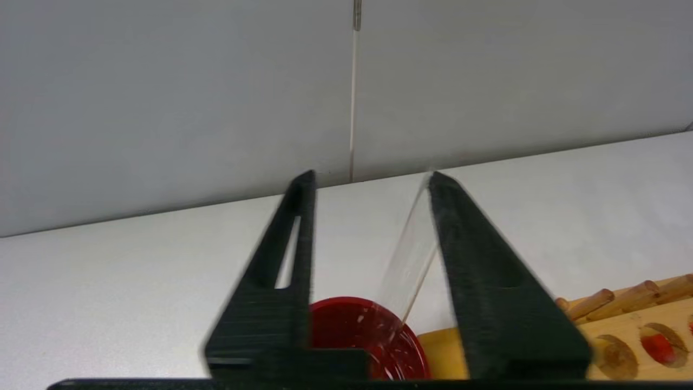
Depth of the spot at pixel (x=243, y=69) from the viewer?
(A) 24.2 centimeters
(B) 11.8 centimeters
A
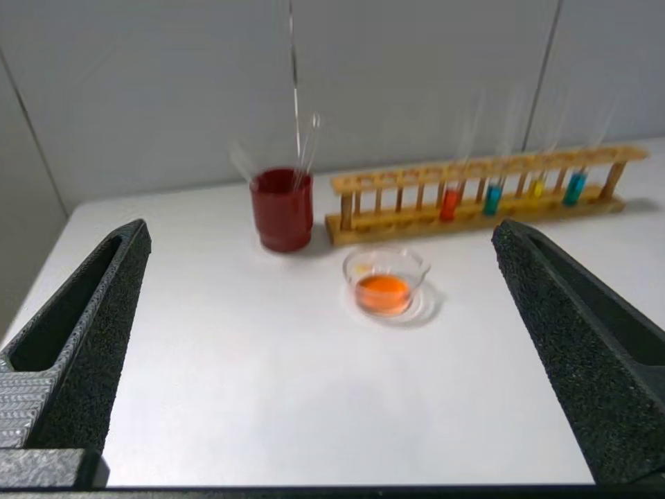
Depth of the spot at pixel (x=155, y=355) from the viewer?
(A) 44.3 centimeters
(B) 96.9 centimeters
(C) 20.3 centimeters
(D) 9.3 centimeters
A
